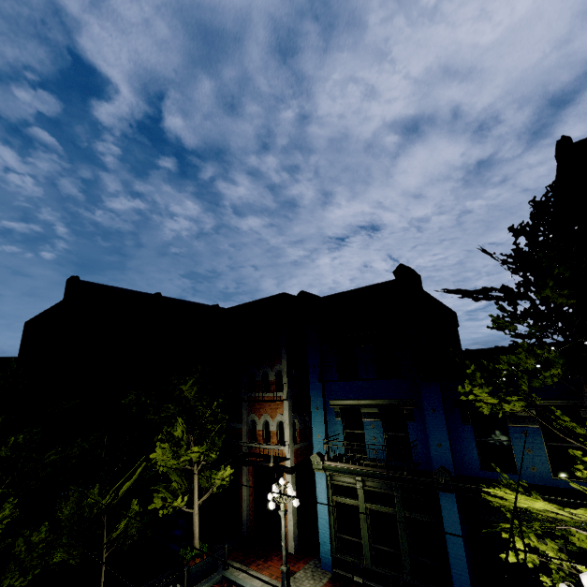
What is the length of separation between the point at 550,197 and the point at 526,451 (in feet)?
24.9

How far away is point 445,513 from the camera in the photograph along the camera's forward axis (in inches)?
385

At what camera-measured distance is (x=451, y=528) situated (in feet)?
31.5

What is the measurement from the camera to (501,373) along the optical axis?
7.10 m

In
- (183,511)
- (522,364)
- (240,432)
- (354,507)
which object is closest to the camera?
(522,364)

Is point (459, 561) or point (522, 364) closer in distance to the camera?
point (522, 364)

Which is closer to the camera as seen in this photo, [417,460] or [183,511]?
[417,460]

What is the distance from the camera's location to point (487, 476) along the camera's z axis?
31.3 ft

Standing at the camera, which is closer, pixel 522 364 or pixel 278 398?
pixel 522 364

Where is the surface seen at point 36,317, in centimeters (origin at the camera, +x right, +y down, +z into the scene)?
(-2065, 188, 2426)

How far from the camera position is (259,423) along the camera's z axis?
15949 millimetres

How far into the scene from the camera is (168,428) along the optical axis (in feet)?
39.6

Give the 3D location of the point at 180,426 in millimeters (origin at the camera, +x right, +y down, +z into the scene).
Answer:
(-4099, 4769, 10852)

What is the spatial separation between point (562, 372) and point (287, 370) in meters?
10.9

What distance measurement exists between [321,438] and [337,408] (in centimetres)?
152

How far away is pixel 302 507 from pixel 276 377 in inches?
248

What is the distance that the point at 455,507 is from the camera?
31.6 feet

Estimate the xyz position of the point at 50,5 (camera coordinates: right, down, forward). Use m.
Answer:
(-64.17, -76.24, 79.52)

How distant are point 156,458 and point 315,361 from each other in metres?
7.51

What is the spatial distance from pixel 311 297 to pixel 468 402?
7575 mm

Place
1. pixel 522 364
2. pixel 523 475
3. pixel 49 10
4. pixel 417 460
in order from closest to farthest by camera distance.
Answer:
pixel 522 364
pixel 523 475
pixel 417 460
pixel 49 10

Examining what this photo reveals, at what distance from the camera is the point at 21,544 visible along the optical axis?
8.57 metres

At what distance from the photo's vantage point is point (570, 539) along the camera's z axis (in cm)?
650
